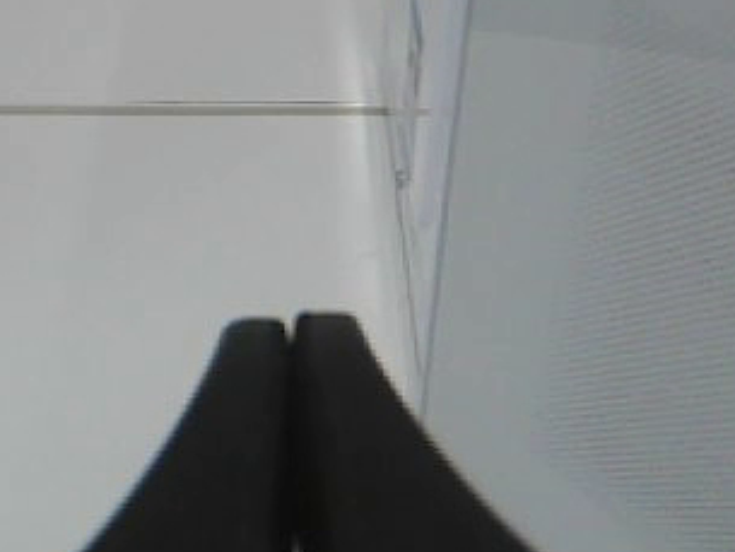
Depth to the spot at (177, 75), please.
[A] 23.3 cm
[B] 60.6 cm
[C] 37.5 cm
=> [B]
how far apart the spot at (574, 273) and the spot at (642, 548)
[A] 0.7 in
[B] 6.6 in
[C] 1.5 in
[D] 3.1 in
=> [D]
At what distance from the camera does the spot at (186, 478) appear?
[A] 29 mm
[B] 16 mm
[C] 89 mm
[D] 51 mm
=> [C]
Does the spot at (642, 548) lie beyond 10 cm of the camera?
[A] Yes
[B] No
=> [A]
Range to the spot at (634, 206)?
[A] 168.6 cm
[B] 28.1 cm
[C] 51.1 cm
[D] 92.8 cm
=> [B]
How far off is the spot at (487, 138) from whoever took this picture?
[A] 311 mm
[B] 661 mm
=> [A]
